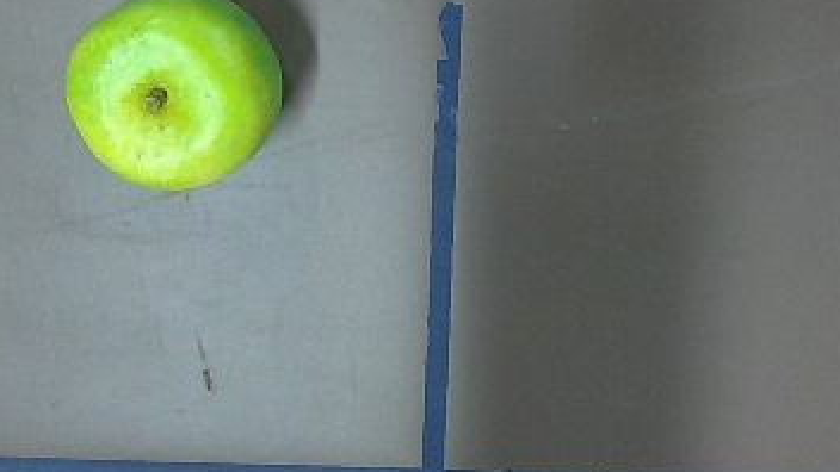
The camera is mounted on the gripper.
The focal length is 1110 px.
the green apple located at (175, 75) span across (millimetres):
79
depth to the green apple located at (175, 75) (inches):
16.4
